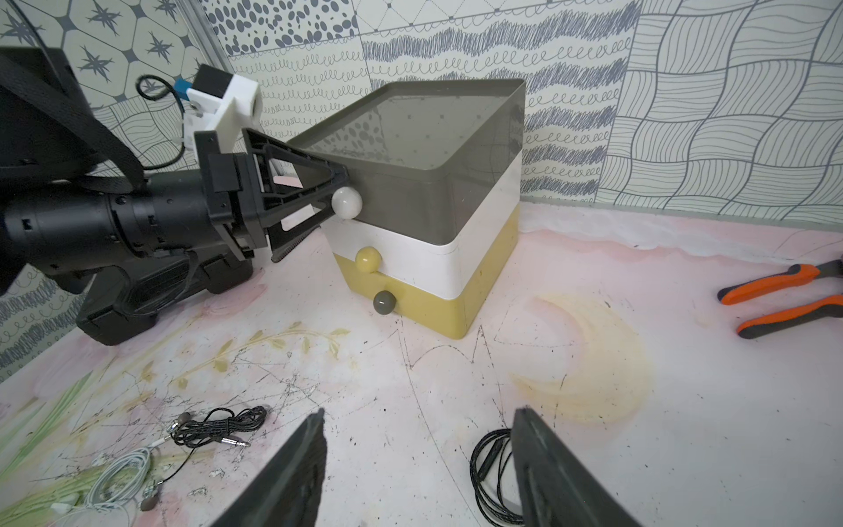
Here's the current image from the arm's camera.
The forward distance from the fingertips along the gripper's axis to the yellowish knob seen at (x=368, y=258) is 231 millimeters.
The horizontal offset in the image from the tool tip to the yellowish knob seen at (x=368, y=258) is 57 millimeters to the left.
